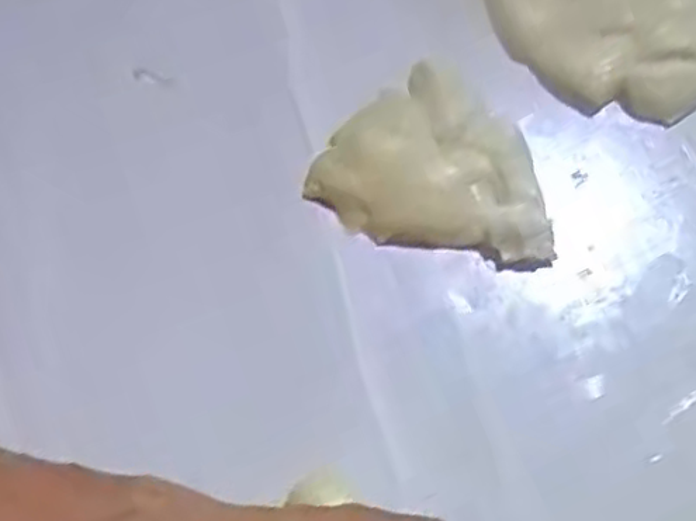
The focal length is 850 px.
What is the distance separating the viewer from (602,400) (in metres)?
0.392

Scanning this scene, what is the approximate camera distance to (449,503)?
1.283 feet

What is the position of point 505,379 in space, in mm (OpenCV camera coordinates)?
(75, 57, 400)

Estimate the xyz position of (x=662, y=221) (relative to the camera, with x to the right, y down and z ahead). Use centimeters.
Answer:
(15.8, -2.0, 41.4)

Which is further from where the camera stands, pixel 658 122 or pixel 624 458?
pixel 658 122

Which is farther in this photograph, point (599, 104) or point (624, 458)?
point (599, 104)

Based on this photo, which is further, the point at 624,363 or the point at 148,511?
the point at 624,363

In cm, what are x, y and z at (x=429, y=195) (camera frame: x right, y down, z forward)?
(4.0, -3.1, 40.8)

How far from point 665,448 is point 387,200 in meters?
0.175

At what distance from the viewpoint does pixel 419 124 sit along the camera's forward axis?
16.42 inches

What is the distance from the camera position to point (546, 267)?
405 millimetres

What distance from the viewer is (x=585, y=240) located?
1.341 ft

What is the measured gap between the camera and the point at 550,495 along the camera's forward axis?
1.271 ft

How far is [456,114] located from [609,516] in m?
0.204

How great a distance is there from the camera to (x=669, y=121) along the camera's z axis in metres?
0.428

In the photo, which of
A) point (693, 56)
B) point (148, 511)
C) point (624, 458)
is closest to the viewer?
point (148, 511)

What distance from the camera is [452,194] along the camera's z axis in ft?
1.335

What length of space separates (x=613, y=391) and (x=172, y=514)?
0.690 ft

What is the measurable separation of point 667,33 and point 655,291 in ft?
0.443

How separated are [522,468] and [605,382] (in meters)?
0.056

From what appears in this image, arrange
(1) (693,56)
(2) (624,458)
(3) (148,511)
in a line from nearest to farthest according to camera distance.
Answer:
(3) (148,511) → (2) (624,458) → (1) (693,56)

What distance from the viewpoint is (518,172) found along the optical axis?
40.7 cm

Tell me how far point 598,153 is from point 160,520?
0.881ft
